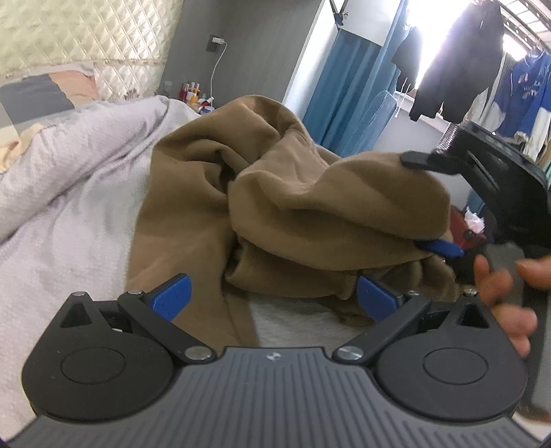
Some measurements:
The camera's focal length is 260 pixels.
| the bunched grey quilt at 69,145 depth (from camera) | 10 in |
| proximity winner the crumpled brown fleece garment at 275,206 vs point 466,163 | point 466,163 |
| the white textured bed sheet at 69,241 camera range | 10 in |
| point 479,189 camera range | 6 in |
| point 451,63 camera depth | 34 in |
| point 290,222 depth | 10 in |
